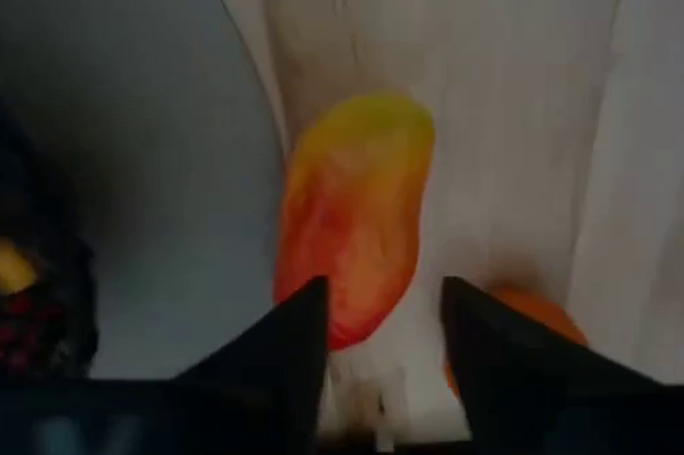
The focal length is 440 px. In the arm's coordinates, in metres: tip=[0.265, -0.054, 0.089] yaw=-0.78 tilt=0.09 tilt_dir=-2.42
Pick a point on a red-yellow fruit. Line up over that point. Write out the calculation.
Red-yellow fruit: at (350, 220)
Going straight down, the gripper lands at: (383, 221)
Gap right in the picture ≈ -0.011 m
Gap up in the picture ≈ 0.001 m
Picture right, in the arm's axes = (cos(yaw), sin(yaw)) = (cos(-0.78), sin(-0.78)) = (0.711, -0.703)
Picture up, in the arm's axes = (-sin(yaw), cos(yaw)) = (0.703, 0.711)
Move = gap right × picture right + gap up × picture up = -0.011 × (0.711, -0.703) + 0.001 × (0.703, 0.711) = (-0.007, 0.008) m
Goal = tip + move = (0.265, -0.054) + (-0.007, 0.008) = (0.258, -0.046) m
Length of the move = √((-0.007)² + 0.008²) = 0.011 m
Lined up already (within 0.02 m)? 0.011 < 0.02, so yes
